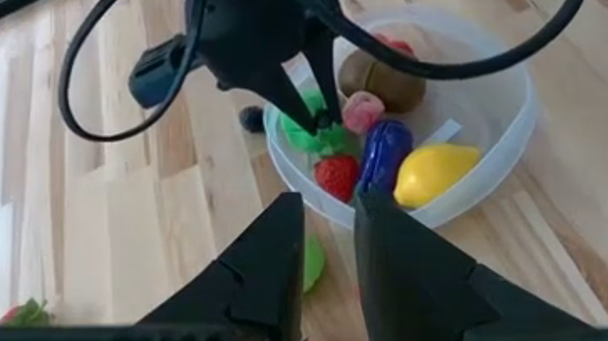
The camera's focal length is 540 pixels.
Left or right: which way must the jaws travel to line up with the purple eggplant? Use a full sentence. The purple eggplant lies to the gripper's right.
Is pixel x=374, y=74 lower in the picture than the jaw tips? No.
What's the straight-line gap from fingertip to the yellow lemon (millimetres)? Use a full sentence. Right now, the yellow lemon is 235 millimetres from the gripper tips.
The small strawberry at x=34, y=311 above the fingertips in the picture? No.
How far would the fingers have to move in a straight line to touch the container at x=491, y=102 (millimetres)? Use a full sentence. The gap from the gripper tips to the container at x=491, y=102 is around 330 millimetres.
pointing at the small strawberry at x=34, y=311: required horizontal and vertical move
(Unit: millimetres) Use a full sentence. Getting the TCP in line with the small strawberry at x=34, y=311 takes 209 millimetres to the left and 222 millimetres down.
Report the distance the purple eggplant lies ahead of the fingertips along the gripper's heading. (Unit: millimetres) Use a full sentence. The forward distance from the fingertips along the gripper's axis to the purple eggplant is 245 millimetres.
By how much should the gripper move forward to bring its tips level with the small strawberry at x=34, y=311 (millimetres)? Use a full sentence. The forward offset of the small strawberry at x=34, y=311 from the gripper's fingertips along the gripper's axis is 247 millimetres.
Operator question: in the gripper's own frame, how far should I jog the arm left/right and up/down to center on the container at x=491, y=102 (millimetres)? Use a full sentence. To line the gripper up with the container at x=491, y=102 in its own frame, it should move 140 millimetres to the right and 65 millimetres down.
